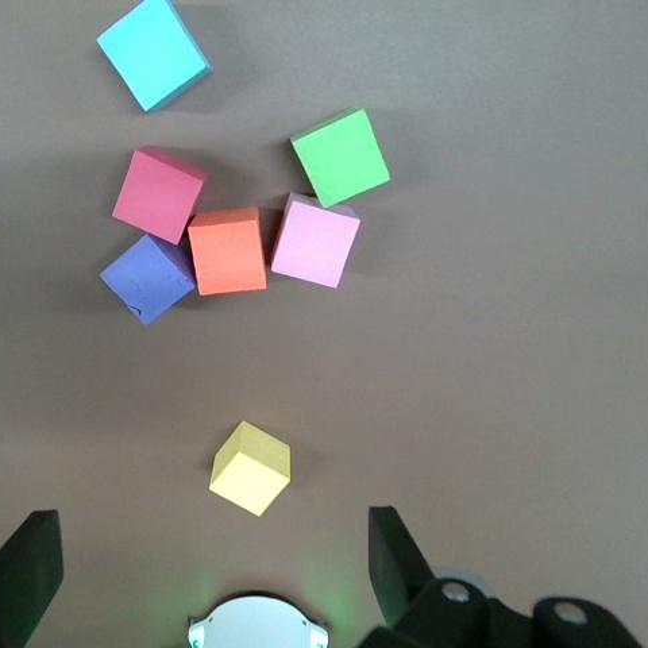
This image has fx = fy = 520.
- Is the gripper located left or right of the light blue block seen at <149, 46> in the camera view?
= right
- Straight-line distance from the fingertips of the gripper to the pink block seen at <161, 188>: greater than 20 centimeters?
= Yes
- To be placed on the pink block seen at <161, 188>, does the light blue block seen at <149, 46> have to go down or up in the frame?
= down
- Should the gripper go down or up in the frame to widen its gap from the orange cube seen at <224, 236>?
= down
